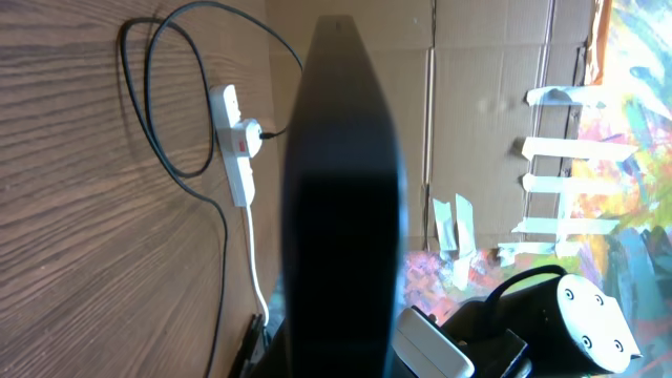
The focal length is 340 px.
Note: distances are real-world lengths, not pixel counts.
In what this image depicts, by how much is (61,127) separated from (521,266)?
4.095ft

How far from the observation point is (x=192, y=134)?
0.439m

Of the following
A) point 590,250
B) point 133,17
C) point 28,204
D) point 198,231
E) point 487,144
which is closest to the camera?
point 28,204

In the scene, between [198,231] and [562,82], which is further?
[562,82]

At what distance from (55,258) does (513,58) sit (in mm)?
1053

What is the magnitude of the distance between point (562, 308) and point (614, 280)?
129.2 cm

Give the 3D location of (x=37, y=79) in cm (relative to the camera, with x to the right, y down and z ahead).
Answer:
(-19.7, -7.3, 22.1)

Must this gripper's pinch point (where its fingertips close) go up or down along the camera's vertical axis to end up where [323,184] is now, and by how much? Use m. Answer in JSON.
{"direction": "up", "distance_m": 0.034}

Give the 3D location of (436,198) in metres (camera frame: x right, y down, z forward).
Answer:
(0.308, 0.028, 1.059)

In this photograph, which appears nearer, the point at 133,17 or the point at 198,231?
the point at 133,17

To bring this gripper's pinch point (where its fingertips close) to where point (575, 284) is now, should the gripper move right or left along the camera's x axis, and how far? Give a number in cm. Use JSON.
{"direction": "right", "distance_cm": 15.2}

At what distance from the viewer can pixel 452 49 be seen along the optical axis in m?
0.921

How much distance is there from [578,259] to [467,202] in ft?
1.478

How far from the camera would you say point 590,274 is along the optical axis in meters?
1.151

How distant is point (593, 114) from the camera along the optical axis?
38.46 inches

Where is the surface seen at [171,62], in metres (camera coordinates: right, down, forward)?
(-0.192, -0.148, 0.394)

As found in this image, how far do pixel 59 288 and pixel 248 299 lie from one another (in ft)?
1.446

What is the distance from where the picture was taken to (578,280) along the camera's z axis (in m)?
0.216

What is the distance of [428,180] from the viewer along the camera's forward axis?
1.039 m

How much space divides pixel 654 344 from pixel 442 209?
3.274ft

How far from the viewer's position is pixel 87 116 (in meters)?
0.262

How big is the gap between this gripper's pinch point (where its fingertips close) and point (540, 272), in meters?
0.197

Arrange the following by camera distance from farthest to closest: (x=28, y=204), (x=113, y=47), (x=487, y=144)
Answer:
(x=487, y=144)
(x=113, y=47)
(x=28, y=204)

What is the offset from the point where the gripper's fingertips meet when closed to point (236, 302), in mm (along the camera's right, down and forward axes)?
(-172, 162, 492)

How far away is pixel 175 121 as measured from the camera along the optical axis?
0.397 metres

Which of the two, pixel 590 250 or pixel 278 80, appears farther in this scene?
pixel 590 250

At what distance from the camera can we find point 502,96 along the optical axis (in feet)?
3.147
